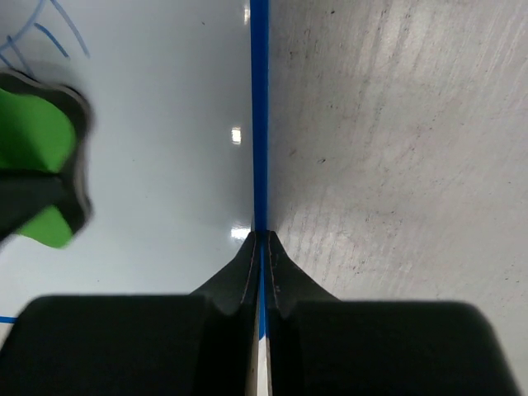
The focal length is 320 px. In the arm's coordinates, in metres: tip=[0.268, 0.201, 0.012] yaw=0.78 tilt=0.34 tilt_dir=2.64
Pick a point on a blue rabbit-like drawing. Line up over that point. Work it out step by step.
Blue rabbit-like drawing: at (31, 22)
Going straight down, the gripper lands at: (263, 233)
Gap right in the image ≈ -0.080 m
Gap up in the image ≈ 0.089 m
Image right, in the arm's axes = (cos(yaw), sin(yaw)) = (cos(0.78), sin(0.78)) = (0.711, 0.703)
Image up, in the arm's axes = (-sin(yaw), cos(yaw)) = (-0.703, 0.711)
Move = gap right × image right + gap up × image up = -0.080 × (0.711, 0.703) + 0.089 × (-0.703, 0.711) = (-0.119, 0.007) m
Goal = tip + move = (0.268, 0.201) + (-0.119, 0.007) = (0.149, 0.208) m
Length of the move = √((-0.119)² + 0.007²) = 0.119 m
Lined up before moving (within 0.02 m)? 0.119 ≥ 0.02, so no
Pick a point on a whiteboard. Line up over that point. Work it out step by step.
Whiteboard: at (160, 68)
Going straight down, the gripper lands at: (263, 233)
Gap right in the image ≈ -0.036 m
Gap up in the image ≈ 0.075 m
Image right, in the arm's axes = (cos(yaw), sin(yaw)) = (cos(0.78), sin(0.78)) = (0.711, 0.703)
Image up, in the arm's axes = (-sin(yaw), cos(yaw)) = (-0.703, 0.711)
Move = gap right × image right + gap up × image up = -0.036 × (0.711, 0.703) + 0.075 × (-0.703, 0.711) = (-0.078, 0.028) m
Goal = tip + move = (0.268, 0.201) + (-0.078, 0.028) = (0.190, 0.229) m
Length of the move = √((-0.078)² + 0.028²) = 0.083 m
Lined up before moving (within 0.02 m)? 0.083 ≥ 0.02, so no
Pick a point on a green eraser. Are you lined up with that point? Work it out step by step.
Green eraser: at (44, 119)
Going straight down, the gripper lands at: (263, 233)
Gap right in the image ≈ -0.074 m
Gap up in the image ≈ 0.060 m
Image right, in the arm's axes = (cos(yaw), sin(yaw)) = (cos(0.78), sin(0.78)) = (0.711, 0.703)
Image up, in the arm's axes = (-sin(yaw), cos(yaw)) = (-0.703, 0.711)
Move = gap right × image right + gap up × image up = -0.074 × (0.711, 0.703) + 0.060 × (-0.703, 0.711) = (-0.095, -0.009) m
Goal = tip + move = (0.268, 0.201) + (-0.095, -0.009) = (0.173, 0.192) m
Length of the move = √((-0.095)² + (-0.009)²) = 0.095 m
Lined up (within 0.02 m)? 0.095 ≥ 0.02, so no
